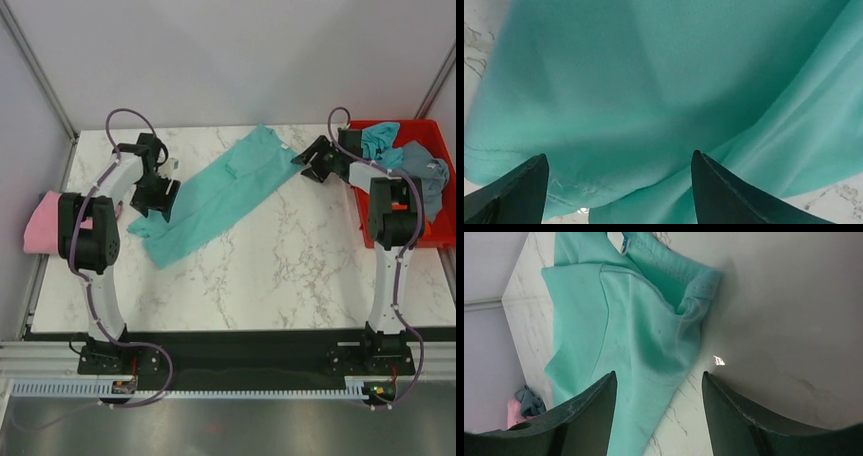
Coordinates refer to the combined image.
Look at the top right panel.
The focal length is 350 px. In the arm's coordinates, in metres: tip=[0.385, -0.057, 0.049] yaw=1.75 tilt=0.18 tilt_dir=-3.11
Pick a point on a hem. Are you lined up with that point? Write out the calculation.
Hem: at (599, 198)
Going straight down, the gripper lands at: (616, 117)
Offset right in the picture ≈ -0.011 m
Offset up in the picture ≈ -0.048 m
Picture right, in the arm's axes = (cos(yaw), sin(yaw)) = (cos(1.75), sin(1.75)) = (-0.178, 0.984)
Picture up, in the arm's axes = (-sin(yaw), cos(yaw)) = (-0.984, -0.178)
Move = offset right × picture right + offset up × picture up = -0.011 × (-0.178, 0.984) + (-0.048) × (-0.984, -0.178) = (0.049, -0.002) m
Goal = tip + move = (0.385, -0.057) + (0.049, -0.002) = (0.434, -0.059) m
Length of the move = √(0.049² + (-0.002)²) = 0.049 m
Lined up (within 0.02 m)? 0.049 ≥ 0.02, so no
